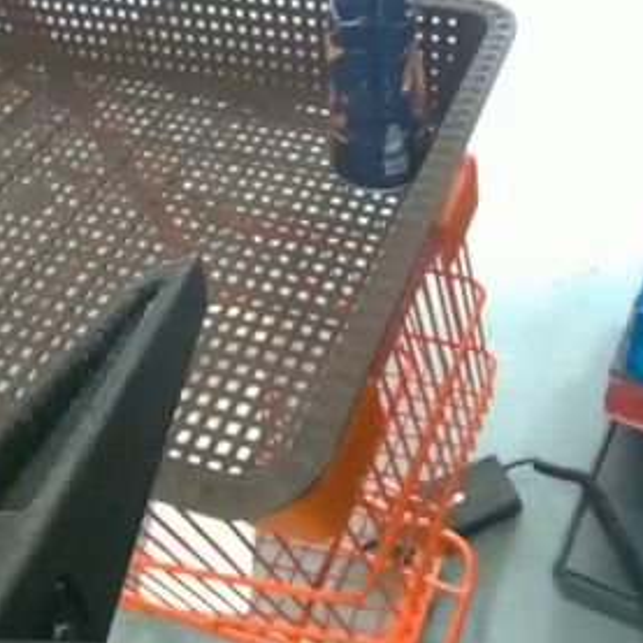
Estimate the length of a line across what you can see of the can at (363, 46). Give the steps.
Physical size: about 4.8 cm
Edge pixels: (327, 48), (419, 44)
Apparent size = sqrt((419 - 327)^2 + (48 - 44)^2) = 92 px
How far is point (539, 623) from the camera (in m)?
1.015
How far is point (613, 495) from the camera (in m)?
1.042
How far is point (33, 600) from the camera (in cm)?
7.6
